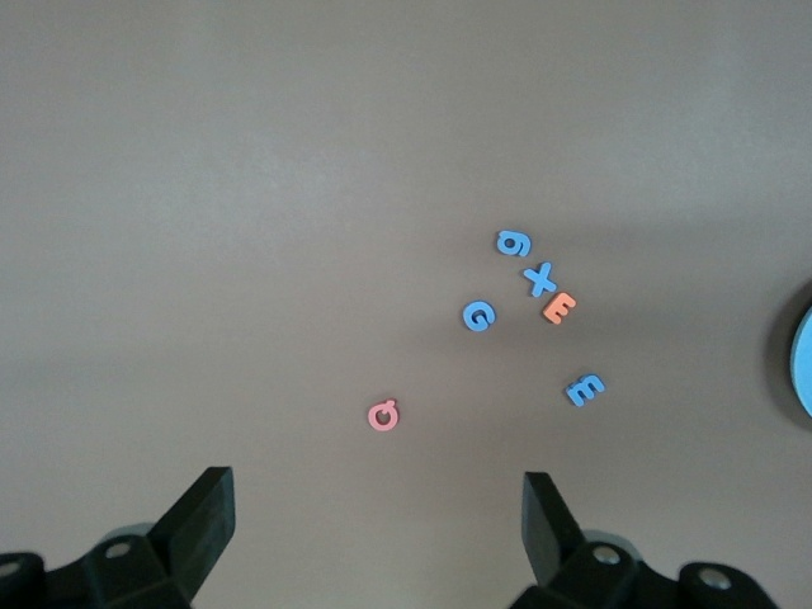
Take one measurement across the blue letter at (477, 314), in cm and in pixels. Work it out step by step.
True size ≈ 3.3 cm
Endpoints: (468, 305), (489, 327)
Apparent size = √((489 - 468)² + (327 - 305)²) = 30 px
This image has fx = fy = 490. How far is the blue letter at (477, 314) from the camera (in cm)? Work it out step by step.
Distance from the camera = focal length × true size / apparent size = 490 × 3.3 / 30 = 53.9 cm
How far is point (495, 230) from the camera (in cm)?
51.7
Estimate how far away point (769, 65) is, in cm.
48.2
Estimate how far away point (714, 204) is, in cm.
50.8
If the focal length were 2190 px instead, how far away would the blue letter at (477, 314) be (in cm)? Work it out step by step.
Distance from the camera = focal length × true size / apparent size = 2190 × 3.3 / 30 = 240.9 cm
